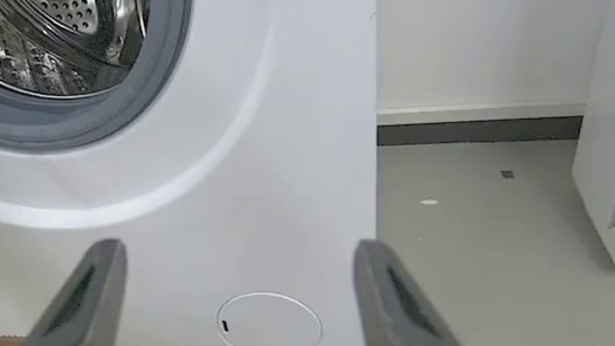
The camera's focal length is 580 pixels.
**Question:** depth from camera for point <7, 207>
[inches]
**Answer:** 22.0 in or so.

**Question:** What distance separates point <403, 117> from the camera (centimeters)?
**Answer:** The camera is 101.3 cm from point <403, 117>.

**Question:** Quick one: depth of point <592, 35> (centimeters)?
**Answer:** Roughly 93.5 cm.

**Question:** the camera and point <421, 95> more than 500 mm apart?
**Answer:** yes

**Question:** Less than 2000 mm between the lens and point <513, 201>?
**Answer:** yes

